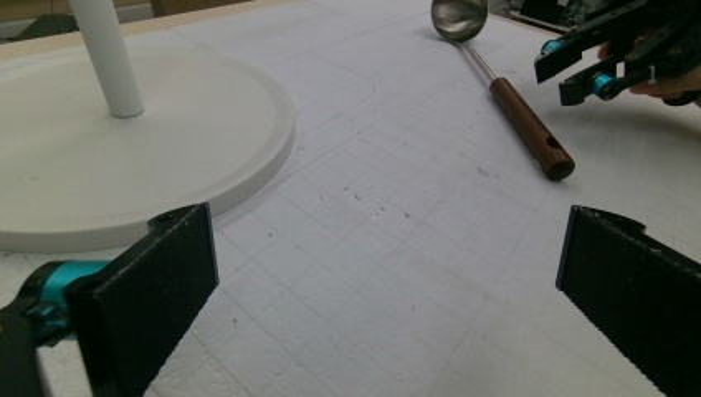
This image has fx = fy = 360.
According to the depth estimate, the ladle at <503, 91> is 31.9 centimeters from the camera.
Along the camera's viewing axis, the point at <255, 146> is 22.0 centimeters out.
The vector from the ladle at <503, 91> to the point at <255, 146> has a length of 22.7 centimeters.
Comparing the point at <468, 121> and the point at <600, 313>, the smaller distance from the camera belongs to the point at <600, 313>.
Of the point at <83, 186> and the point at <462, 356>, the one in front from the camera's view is the point at <462, 356>.
